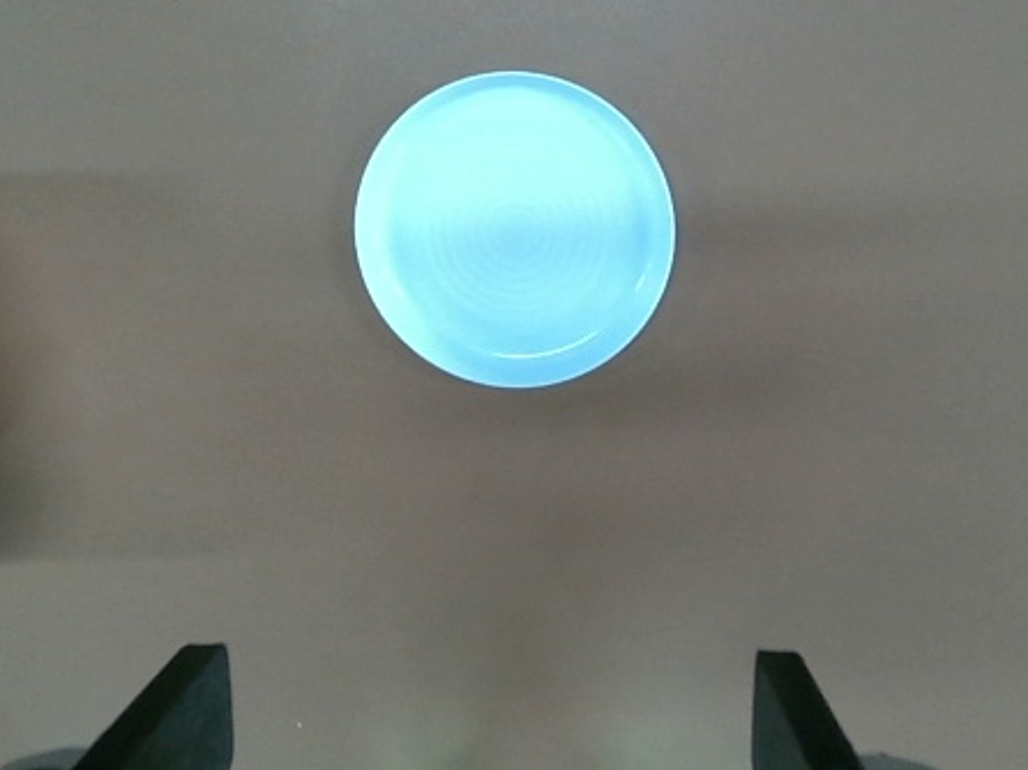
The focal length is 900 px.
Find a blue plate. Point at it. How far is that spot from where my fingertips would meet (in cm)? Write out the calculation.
Where the fingertips would meet: at (502, 672), depth ≈ 16.4 cm
Blue plate: at (512, 206), depth ≈ 51.9 cm
Forward = object depth − fingertip depth = 51.9 − 16.4 = 35.5 cm
Right of the fingertips ≈ -1.7 cm
Down from the fingertips ≈ -14.2 cm
Total distance = √(forward² + right² + down²) = √(35.5² + (-1.7)² + (-14.2)²) = 38.3 cm
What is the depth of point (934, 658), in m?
0.617
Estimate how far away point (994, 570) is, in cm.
59.4
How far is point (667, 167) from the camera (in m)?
0.515
